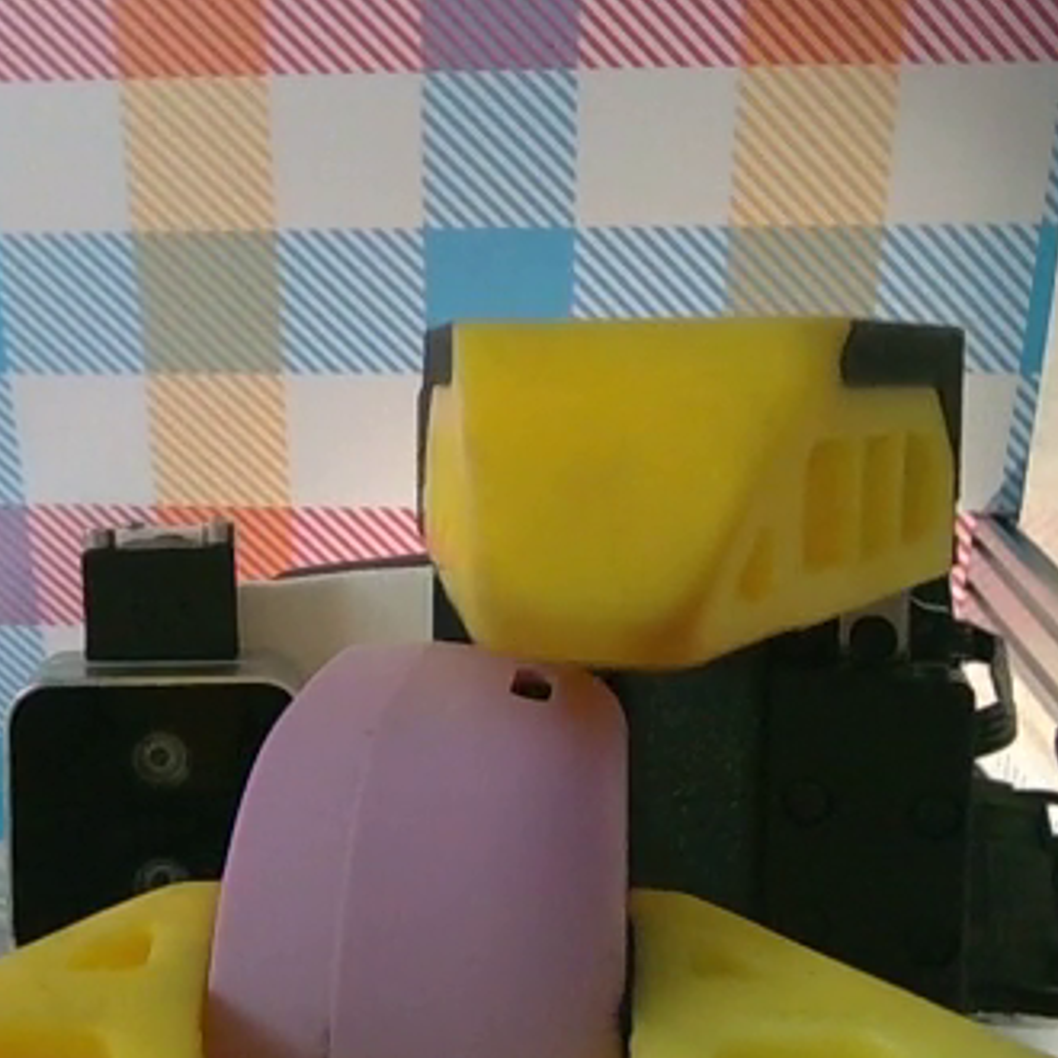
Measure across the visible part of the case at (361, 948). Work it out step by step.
Physical size ≈ 2.6 cm
Opposite edges: (213, 948), (623, 948)
Size in pixels = 623 − 213 = 410 px
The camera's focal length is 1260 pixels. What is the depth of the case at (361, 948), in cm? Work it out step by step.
Distance from the camera = focal length × physical size / size in pixels = 1260 × 2.6 / 410 = 8.0 cm
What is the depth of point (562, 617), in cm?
9.8
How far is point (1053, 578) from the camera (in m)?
0.661
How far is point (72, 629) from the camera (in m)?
0.850
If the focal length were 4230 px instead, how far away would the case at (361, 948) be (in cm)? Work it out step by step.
Distance from the camera = focal length × physical size / size in pixels = 4230 × 2.6 / 410 = 26.8 cm
